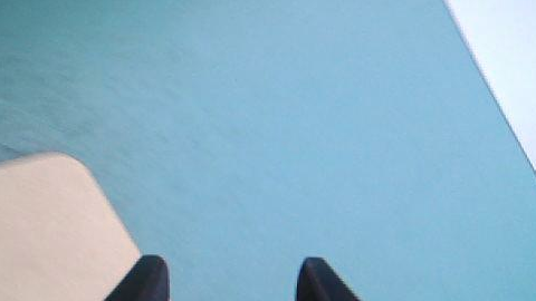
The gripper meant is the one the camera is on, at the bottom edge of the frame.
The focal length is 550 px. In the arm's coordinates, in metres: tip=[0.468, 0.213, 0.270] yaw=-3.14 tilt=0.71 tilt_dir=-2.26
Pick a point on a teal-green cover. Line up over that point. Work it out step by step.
Teal-green cover: pixel (261, 76)
Where the gripper would land: (56, 264)
Offset right in the picture ≈ 0.113 m
Offset up in the picture ≈ 0.114 m
Picture right, in the arm's axes = (cos(yaw), sin(yaw)) = (cos(-3.14), sin(-3.14)) = (-1.000, -0.002)
Picture up, in the arm's axes = (-sin(yaw), cos(yaw)) = (0.002, -1.000)
Move = offset right × picture right + offset up × picture up = 0.113 × (-1.000, -0.002) + 0.114 × (0.002, -1.000) = (-0.113, -0.114) m
New position = tip + move = (0.468, 0.213) + (-0.113, -0.114) = (0.355, 0.099) m
Length of the move = √((-0.113)² + (-0.114)²) = 0.161 m
Lined up to begin with (within 0.02 m)? 0.161 ≥ 0.02, so no
